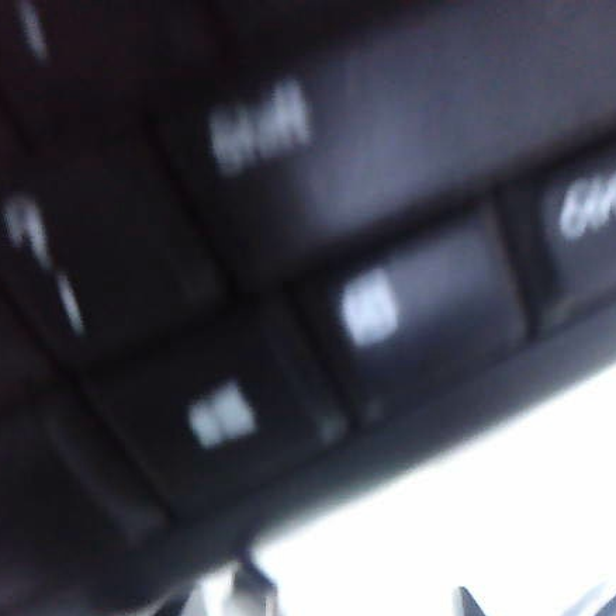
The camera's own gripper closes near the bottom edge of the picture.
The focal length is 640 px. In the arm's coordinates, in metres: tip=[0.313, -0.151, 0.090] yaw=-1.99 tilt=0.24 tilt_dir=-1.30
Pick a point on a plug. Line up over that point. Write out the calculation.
Plug: pixel (253, 592)
Where the gripper would land: (319, 565)
Gap right in the image ≈ -0.010 m
Gap up in the image ≈ 0.000 m
Image right, in the arm's axes = (cos(yaw), sin(yaw)) = (cos(-1.99), sin(-1.99)) = (-0.407, -0.913)
Image up, in the arm's axes = (-sin(yaw), cos(yaw)) = (0.913, -0.407)
Move = gap right × image right + gap up × image up = -0.010 × (-0.407, -0.913) + 0.000 × (0.913, -0.407) = (0.004, 0.009) m
Target = tip + move = (0.313, -0.151) + (0.004, 0.009) = (0.317, -0.142) m
Length of the move = √(0.004² + 0.009²) = 0.010 m
Lined up to begin with (within 0.02 m)? 0.010 < 0.02, so yes
